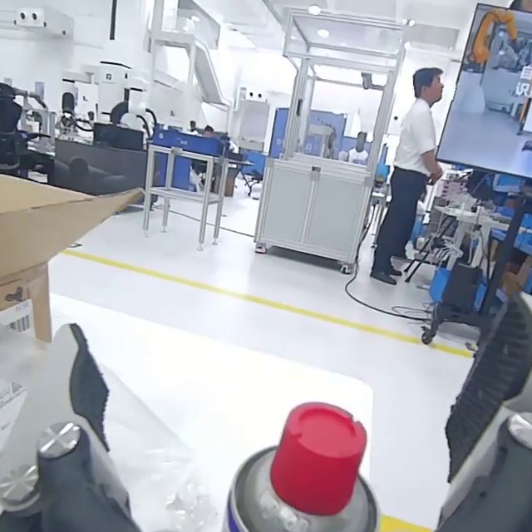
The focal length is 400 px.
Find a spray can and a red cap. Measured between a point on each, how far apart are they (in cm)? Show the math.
Spray can: at (299, 501), depth ≈ 14.0 cm
Red cap: at (322, 444), depth ≈ 13.9 cm
Difference across the image ≈ 2.2 cm
Depth difference = 14.0 - 13.9 = 0.1 cm
Straight-line distance = √(difference across the image² + depth difference²) = √(2.2² + 0.1²) = 2.2 cm
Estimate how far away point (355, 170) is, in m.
3.35
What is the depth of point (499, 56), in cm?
205.5
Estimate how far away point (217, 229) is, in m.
3.98
